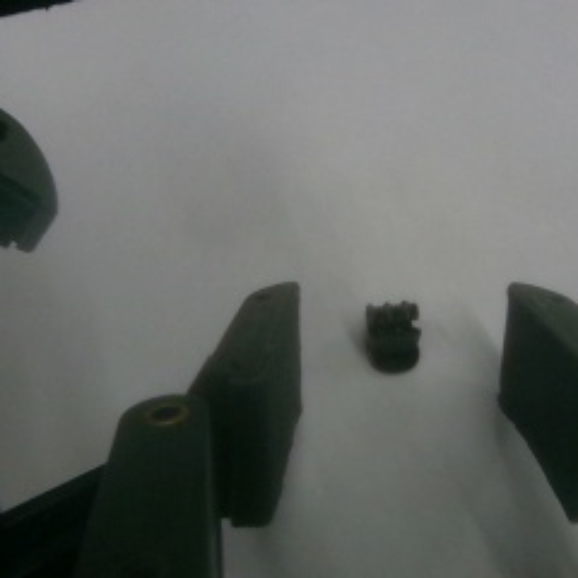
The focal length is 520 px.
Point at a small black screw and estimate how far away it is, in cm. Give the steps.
Position in the image: (393, 333)
Edges: (392, 304), (392, 372)
Apparent size = 372 - 304 = 68 px
Actual size ≈ 1.5 cm
Distance = focal length · actual size / apparent size = 520 · 1.5 / 68 = 11.5 cm
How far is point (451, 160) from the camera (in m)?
0.151
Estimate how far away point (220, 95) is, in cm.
17.3
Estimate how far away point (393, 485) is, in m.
0.104
